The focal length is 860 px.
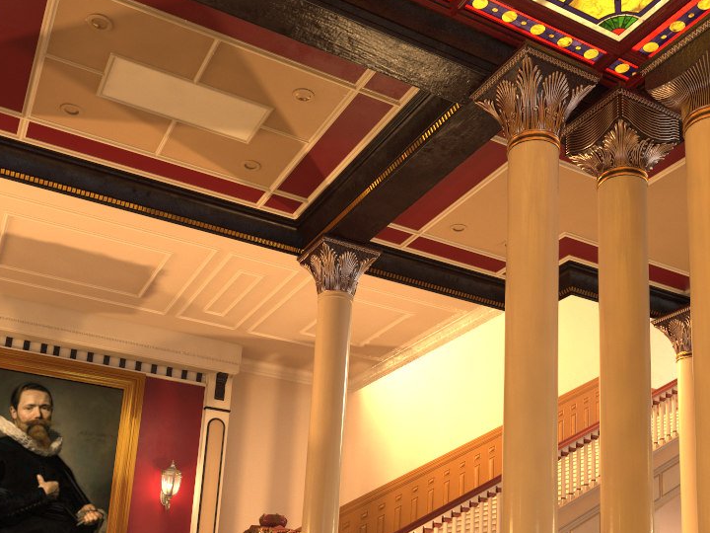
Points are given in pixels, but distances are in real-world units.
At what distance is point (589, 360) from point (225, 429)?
7933 millimetres

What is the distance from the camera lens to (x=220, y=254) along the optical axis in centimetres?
1025

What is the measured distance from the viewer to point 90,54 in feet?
23.0

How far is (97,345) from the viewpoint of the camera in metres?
12.0

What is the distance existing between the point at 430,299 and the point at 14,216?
4.97 metres

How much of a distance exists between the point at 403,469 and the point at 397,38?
31.0 feet

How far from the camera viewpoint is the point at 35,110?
769cm

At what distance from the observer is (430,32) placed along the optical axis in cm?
627

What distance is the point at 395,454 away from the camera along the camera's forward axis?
1427cm

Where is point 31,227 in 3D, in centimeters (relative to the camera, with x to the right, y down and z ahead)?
(-360, -40, 989)

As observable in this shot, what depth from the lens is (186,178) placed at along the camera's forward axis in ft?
28.0

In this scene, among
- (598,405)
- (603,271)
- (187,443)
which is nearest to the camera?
(603,271)

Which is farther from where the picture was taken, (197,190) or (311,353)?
(311,353)

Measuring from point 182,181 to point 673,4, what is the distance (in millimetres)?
4577

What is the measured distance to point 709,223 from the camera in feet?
17.9

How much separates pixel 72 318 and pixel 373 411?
5120 millimetres

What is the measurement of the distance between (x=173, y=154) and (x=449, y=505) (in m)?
5.08

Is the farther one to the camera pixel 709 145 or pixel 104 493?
pixel 104 493

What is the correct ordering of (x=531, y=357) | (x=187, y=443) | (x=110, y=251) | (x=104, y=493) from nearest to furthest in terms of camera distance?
(x=531, y=357) → (x=110, y=251) → (x=104, y=493) → (x=187, y=443)

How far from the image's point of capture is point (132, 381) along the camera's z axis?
12.4 metres

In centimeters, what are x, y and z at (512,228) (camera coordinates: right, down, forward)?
(105, -25, 592)

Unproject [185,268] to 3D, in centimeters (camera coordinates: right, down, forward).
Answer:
(-205, 5, 1066)

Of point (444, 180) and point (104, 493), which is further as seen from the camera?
point (104, 493)
